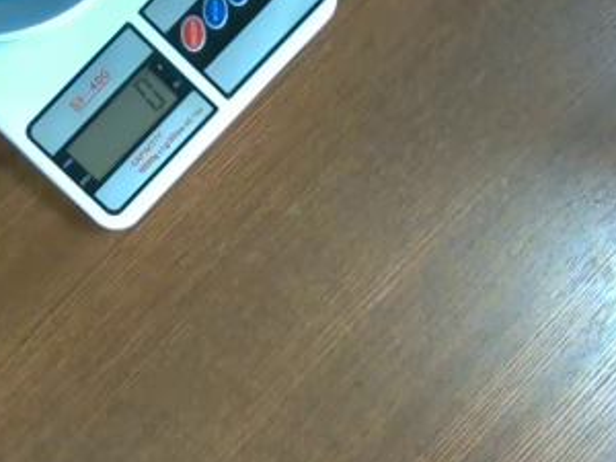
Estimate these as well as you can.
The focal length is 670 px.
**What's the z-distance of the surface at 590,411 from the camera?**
The depth is 32.8 cm.

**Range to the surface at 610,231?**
About 34.1 cm.

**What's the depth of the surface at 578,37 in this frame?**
Looks like 35.2 cm.

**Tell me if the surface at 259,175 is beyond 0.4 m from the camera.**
Nope.

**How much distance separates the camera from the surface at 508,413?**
32.1 cm, roughly.

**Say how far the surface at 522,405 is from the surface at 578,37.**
17.5 cm

